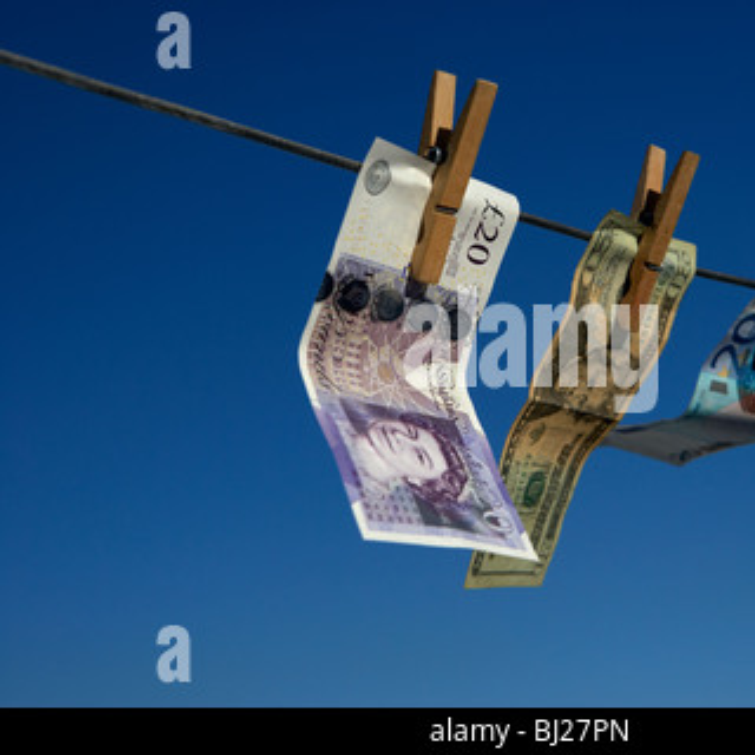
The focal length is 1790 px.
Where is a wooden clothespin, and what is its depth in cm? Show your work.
Position in the image: (449, 168)
Edge pixels: (425, 284), (456, 79)
Apparent size = sqrt((456 - 425)**2 + (284 - 79)**2) = 207 px
Real size ~ 7.1 cm
Distance from the camera = focal length * real size / apparent size = 1790 * 7.1 / 207 = 61.4 cm
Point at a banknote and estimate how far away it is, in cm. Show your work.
Position in the image: (409, 366)
Edge pixels: (381, 140), (428, 541)
Apparent size = sqrt((428 - 381)**2 + (541 - 140)**2) = 404 px
Real size ~ 13.7 cm
Distance from the camera = focal length * real size / apparent size = 1790 * 13.7 / 404 = 60.7 cm
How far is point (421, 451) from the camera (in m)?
0.600
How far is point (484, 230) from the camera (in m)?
0.630
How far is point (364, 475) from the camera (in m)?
0.576
